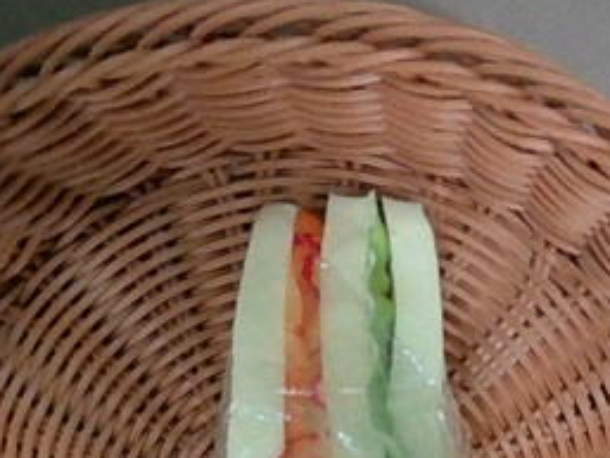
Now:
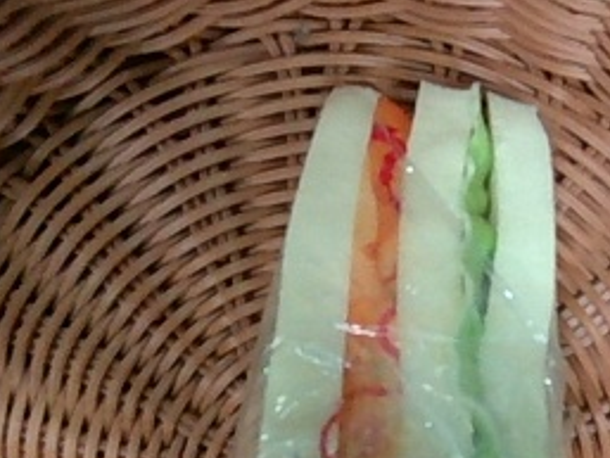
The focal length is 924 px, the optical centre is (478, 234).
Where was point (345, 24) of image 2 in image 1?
[266, 155]
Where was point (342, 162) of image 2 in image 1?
[272, 265]
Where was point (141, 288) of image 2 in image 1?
[123, 383]
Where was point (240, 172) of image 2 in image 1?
[195, 280]
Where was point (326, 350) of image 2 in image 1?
[270, 409]
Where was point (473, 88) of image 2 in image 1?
[370, 195]
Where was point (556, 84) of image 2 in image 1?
[438, 182]
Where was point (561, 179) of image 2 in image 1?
[450, 257]
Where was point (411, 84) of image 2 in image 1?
[322, 196]
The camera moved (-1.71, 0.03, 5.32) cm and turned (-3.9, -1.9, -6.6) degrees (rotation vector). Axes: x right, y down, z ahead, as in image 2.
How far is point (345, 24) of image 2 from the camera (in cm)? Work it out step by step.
In image 1: (266, 155)
Lens distortion: small
Without the rotation = (266, 155) rotated by (3.9, 1.9, 6.6) degrees = (310, 70)
Disparity in y = 70 - 24 = 46 px
Pixels from centre = 70 - 234 = -164 px
Depth = (focal length * move down - pixels from centre * move ahead) / disparity = (924 * 0.03 - (-164) * 5.32) / 46 = (27.72 - (-872.48)) / 46 = 900.2 / 46 = 19.6 cm
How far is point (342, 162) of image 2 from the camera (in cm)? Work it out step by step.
In image 1: (272, 265)
Lens distortion: small
Without the rotation = (272, 265) rotated by (3.9, 1.9, 6.6) degrees = (305, 180)
Disparity in x = 305 - 342 = -37 px
Pixels from centre = 305 - 478 = -173 px
Depth = (focal length * move right - pixels from centre * move ahead) / disparity = (924 * (-1.71) - (-173) * 5.32) / (-37) = (-1580.04 - (-920.36)) / (-37) = -659.68 / (-37) = 17.8 cm
